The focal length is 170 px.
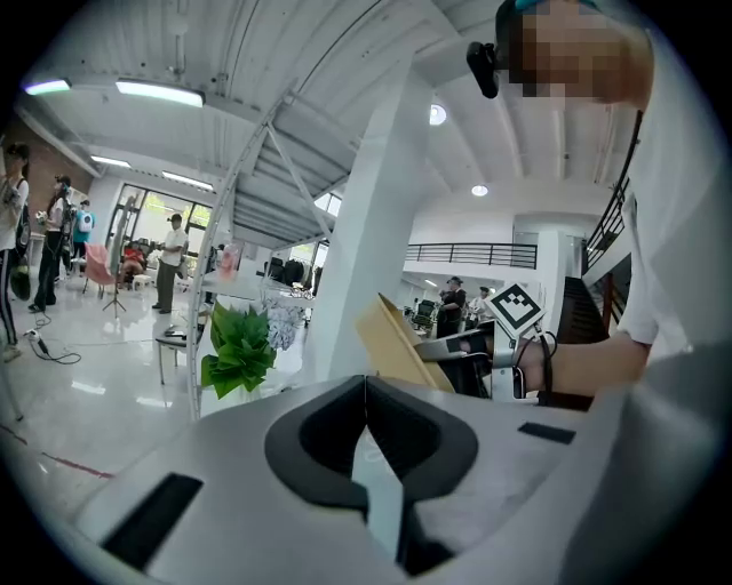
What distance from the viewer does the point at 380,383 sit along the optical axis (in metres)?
0.094

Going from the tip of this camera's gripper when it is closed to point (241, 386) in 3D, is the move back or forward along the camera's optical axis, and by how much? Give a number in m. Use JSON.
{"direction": "forward", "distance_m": 0.119}

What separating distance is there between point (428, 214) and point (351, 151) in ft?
22.326

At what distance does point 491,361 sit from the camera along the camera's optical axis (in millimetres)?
193

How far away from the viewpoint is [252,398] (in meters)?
0.238

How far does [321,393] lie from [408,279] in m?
6.758

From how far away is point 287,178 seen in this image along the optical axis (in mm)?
1133

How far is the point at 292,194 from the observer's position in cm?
62.3

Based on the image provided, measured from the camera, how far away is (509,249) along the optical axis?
14.790 feet

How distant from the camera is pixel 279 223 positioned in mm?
1028

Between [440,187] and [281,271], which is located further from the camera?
[440,187]

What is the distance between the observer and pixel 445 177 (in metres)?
5.160

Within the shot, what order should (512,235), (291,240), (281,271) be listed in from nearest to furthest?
(291,240) < (281,271) < (512,235)

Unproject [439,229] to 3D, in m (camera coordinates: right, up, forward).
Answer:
(2.894, 2.465, 6.178)

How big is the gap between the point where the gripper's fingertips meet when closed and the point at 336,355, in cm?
48.0

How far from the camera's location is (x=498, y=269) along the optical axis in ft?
15.304

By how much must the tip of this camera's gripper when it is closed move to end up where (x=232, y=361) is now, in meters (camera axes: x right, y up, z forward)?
(-0.174, -0.034, 0.067)

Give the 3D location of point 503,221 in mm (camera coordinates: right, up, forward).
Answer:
(4667, 2408, 4652)

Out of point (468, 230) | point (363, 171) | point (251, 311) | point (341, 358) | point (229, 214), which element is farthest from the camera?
point (468, 230)

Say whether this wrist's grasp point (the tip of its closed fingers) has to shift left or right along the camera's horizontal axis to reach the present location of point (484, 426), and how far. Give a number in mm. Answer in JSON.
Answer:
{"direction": "right", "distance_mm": 37}

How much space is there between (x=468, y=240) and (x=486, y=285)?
168.5 cm

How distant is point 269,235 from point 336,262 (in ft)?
3.692

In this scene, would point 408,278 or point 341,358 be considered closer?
point 341,358

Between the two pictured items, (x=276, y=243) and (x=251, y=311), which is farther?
(x=276, y=243)

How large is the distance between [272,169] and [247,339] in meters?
1.360

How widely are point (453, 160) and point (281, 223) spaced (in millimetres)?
5925

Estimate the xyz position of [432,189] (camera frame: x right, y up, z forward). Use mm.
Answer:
(2623, 4017, 5860)
